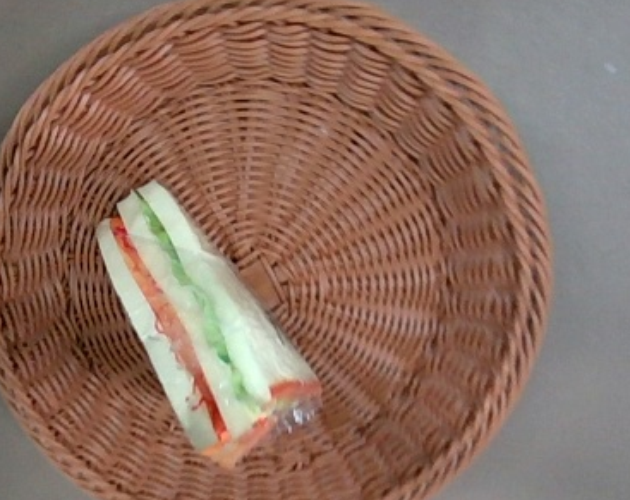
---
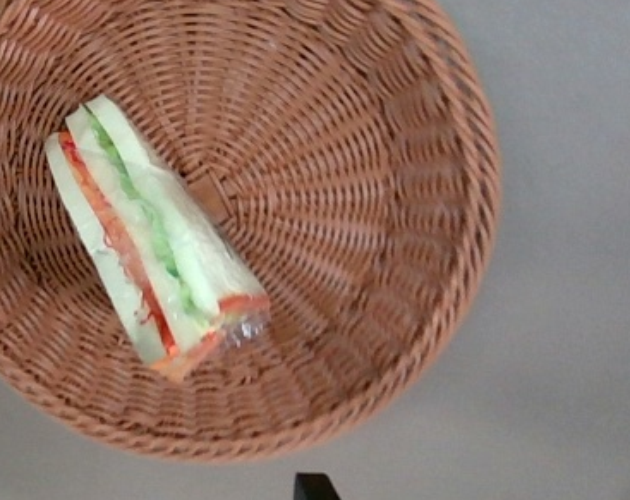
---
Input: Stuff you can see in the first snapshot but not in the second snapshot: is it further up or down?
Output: up
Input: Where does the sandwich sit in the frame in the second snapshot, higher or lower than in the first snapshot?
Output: higher
